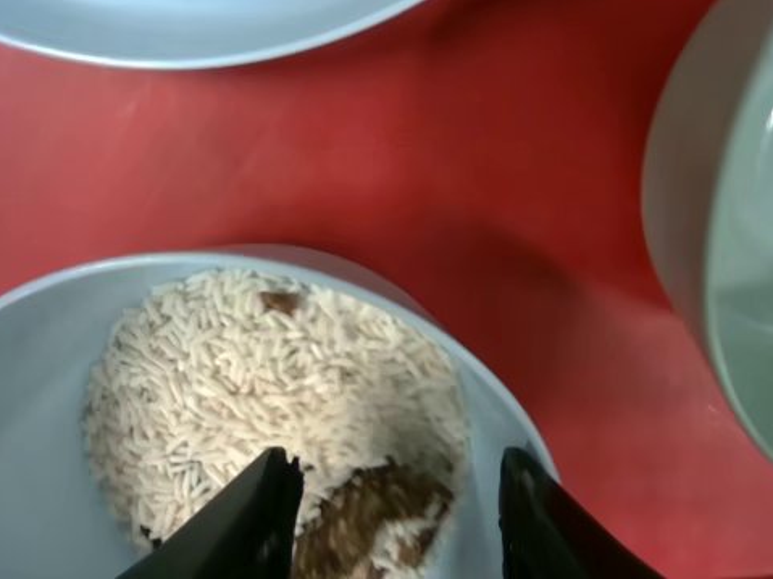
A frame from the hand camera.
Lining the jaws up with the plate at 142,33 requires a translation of 4.8 cm left and 7.3 cm up.
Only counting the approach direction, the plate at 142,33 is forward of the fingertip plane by 3.9 cm.
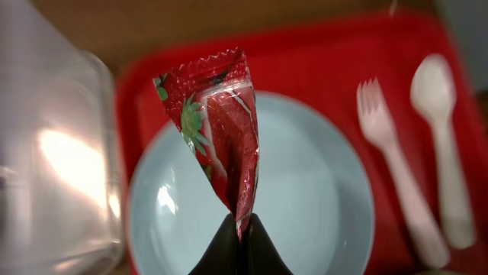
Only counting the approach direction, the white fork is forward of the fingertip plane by 12.2 cm.
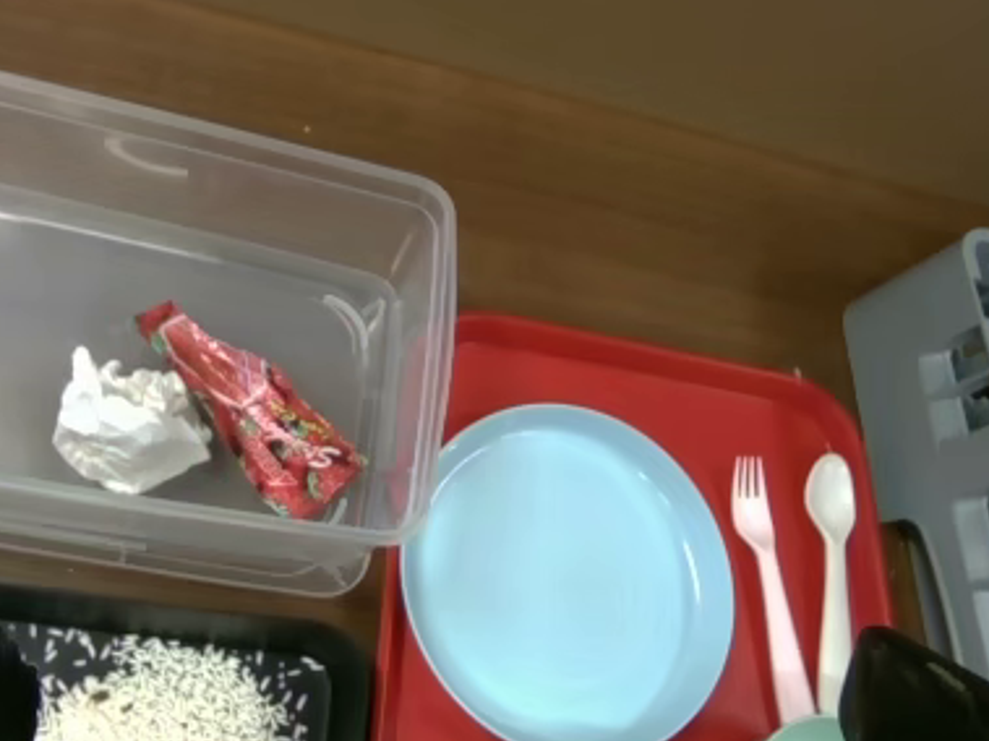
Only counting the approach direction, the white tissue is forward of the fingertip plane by 25.1 cm.
